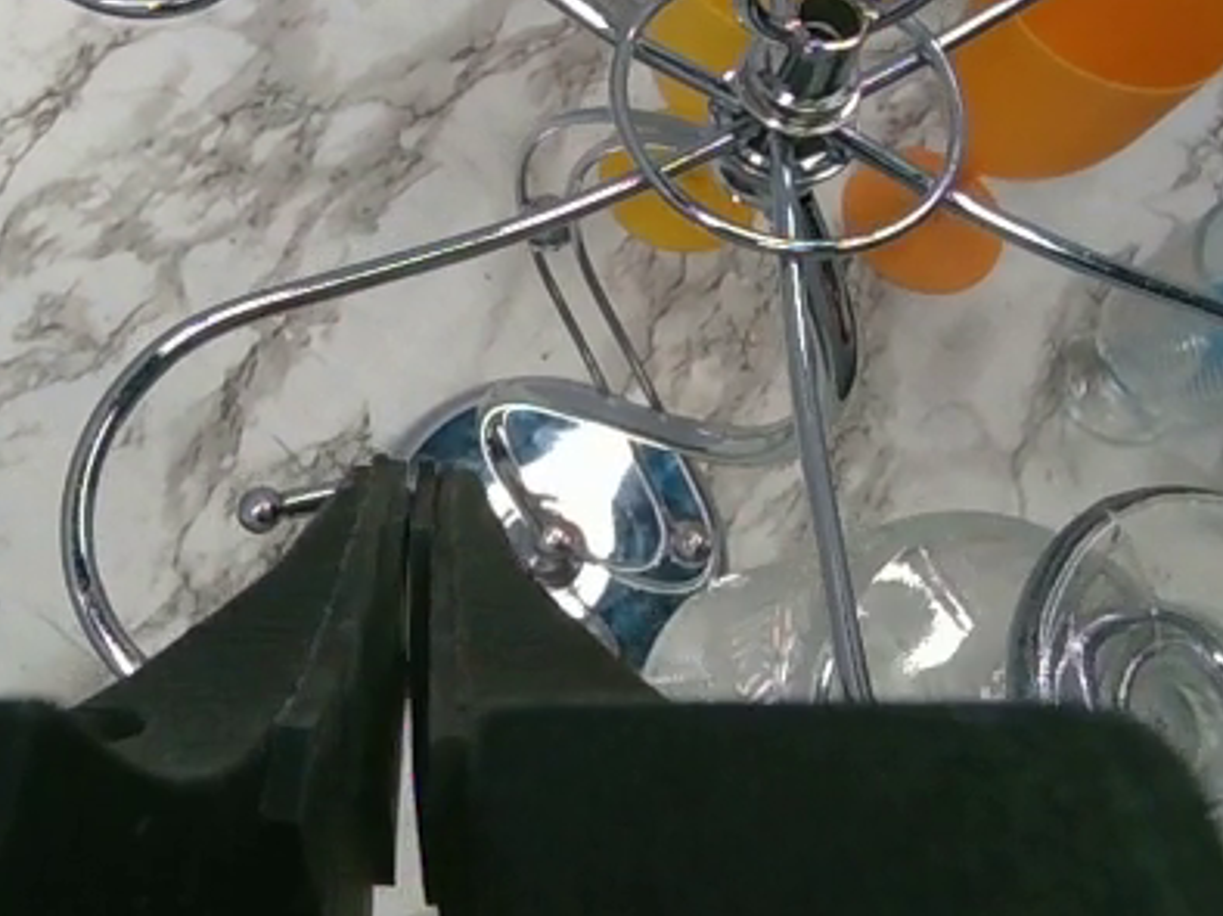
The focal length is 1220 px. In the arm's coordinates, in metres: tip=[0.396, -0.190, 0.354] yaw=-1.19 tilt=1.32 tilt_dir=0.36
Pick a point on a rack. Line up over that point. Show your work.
Rack: pixel (780, 131)
Spot straight below the gripper: (401, 779)
Offset right in the picture ≈ 0.056 m
Offset up in the picture ≈ 0.062 m
Picture right, in the arm's axes = (cos(yaw), sin(yaw)) = (cos(-1.19), sin(-1.19)) = (0.372, -0.928)
Picture up, in the arm's axes = (-sin(yaw), cos(yaw)) = (0.928, 0.372)
Move = offset right × picture right + offset up × picture up = 0.056 × (0.372, -0.928) + 0.062 × (0.928, 0.372) = (0.078, -0.029) m
Goal = tip + move = (0.396, -0.190) + (0.078, -0.029) = (0.474, -0.219) m
Distance to move = √(0.078² + (-0.029)²) = 0.083 m
Lined up already (within 0.02 m)? 0.083 ≥ 0.02, so no
